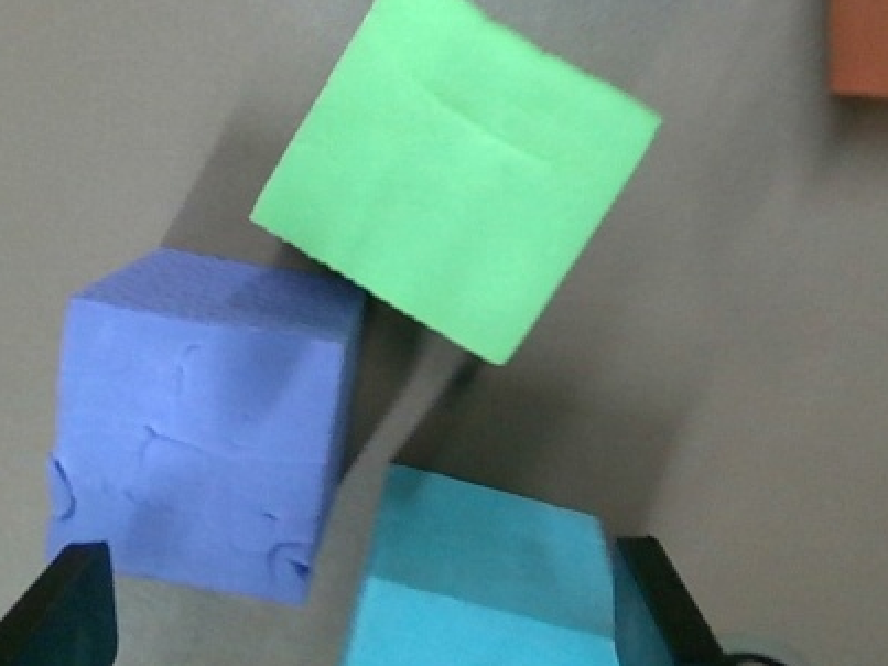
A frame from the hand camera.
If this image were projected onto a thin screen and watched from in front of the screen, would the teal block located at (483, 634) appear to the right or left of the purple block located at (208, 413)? Right
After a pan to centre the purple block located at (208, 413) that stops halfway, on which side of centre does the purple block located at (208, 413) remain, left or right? Left
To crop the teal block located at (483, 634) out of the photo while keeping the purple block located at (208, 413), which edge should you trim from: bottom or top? Bottom
